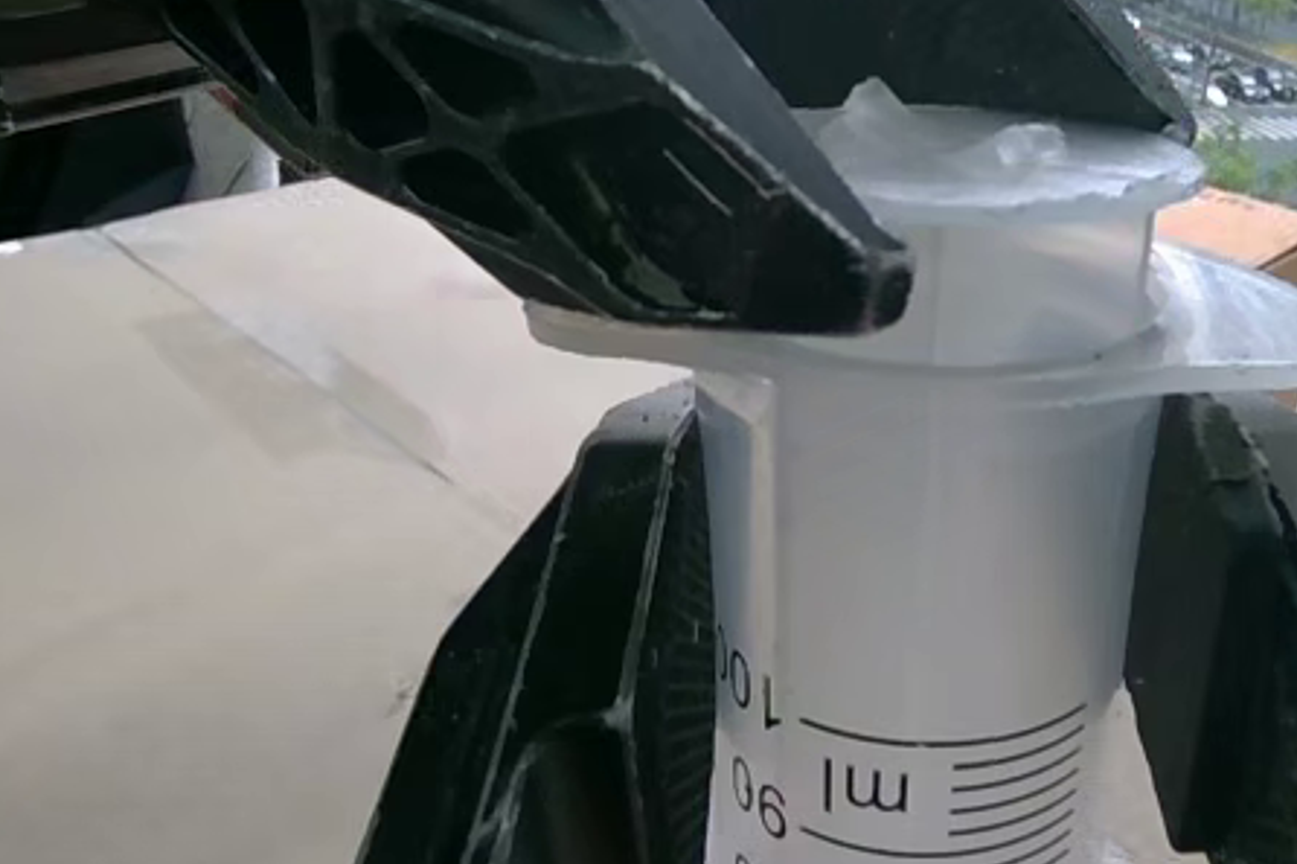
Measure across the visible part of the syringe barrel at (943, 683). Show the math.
Actual size ~ 3.0 cm
Edges: (722, 679), (1115, 687)
Apparent size = sqrt((1115 - 722)**2 + (687 - 679)**2) = 393 px
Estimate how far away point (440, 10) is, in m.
0.067
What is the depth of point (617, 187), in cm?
6.8
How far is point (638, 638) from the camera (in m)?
0.065
